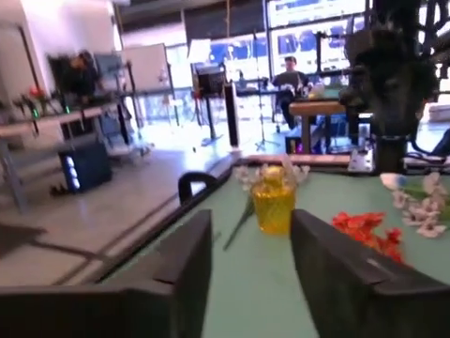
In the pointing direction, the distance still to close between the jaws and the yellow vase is 35.0 cm.
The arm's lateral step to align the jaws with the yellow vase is 6.8 cm right.
